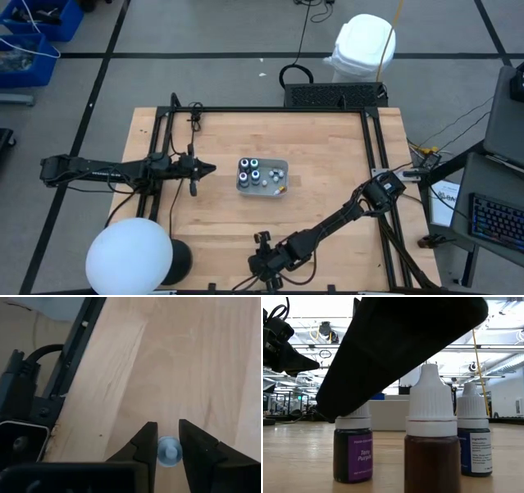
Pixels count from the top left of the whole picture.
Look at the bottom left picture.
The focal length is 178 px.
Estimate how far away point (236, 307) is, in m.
0.161
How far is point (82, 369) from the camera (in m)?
0.147
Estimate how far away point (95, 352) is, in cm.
15.1
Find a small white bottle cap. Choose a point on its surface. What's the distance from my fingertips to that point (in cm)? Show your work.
Where the fingertips would meet: at (167, 426), depth ≈ 10.9 cm
Small white bottle cap: at (167, 452), depth ≈ 9.5 cm
Ahead = object depth − fingertip depth = 9.5 − 10.9 = -1.4 cm
Right of the fingertips ≈ -0.1 cm
Down from the fingertips ≈ 1.2 cm
Distance = √(ahead² + right² + down²) = √((-1.4)² + (-0.1)² + 1.2²) = 1.8 cm
